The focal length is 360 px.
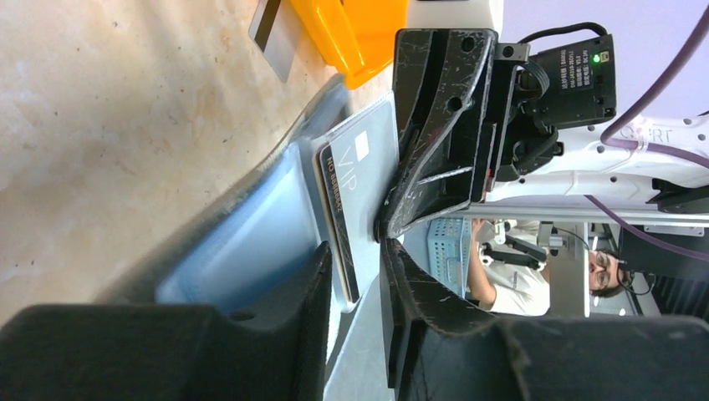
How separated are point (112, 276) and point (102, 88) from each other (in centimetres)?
8.6

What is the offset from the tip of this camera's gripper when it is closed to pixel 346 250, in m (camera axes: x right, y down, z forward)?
(-0.006, 0.002, 0.006)

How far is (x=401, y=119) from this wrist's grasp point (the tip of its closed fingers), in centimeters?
8.9

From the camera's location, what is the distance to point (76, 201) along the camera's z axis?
150 millimetres

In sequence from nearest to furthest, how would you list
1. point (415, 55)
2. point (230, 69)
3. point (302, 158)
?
1. point (302, 158)
2. point (415, 55)
3. point (230, 69)

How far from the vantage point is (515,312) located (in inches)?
60.00

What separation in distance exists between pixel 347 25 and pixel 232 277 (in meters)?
0.27

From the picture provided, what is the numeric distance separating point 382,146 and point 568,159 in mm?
262

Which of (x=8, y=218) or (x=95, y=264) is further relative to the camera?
(x=95, y=264)

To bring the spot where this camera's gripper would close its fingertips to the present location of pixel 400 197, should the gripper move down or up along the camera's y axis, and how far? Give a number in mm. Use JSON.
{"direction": "up", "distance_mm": 21}

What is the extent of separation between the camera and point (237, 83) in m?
0.24

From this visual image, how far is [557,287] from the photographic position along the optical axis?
108.5cm

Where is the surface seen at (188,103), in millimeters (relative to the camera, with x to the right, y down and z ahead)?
(-98, -55, 204)

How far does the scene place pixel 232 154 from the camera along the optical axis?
240mm

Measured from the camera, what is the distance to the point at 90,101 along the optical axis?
154 millimetres

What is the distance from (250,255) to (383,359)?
0.52 meters

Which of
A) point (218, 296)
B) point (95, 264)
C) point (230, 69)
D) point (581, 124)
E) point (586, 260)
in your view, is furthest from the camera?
point (586, 260)

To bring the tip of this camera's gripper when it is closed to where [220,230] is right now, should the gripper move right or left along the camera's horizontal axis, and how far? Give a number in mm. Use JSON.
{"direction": "left", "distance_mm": 36}

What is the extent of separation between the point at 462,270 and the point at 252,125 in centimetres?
76.3

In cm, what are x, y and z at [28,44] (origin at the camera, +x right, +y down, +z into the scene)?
(-12.4, -5.8, 13.4)

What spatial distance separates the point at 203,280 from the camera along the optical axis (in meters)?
0.08

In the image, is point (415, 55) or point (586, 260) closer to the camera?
point (415, 55)

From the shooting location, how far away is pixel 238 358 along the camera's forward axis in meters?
0.05

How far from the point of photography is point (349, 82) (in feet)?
1.16

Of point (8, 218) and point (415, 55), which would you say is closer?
point (8, 218)

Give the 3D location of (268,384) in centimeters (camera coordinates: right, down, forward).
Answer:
(-1.5, 2.9, 5.7)

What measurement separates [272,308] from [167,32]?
0.590 feet
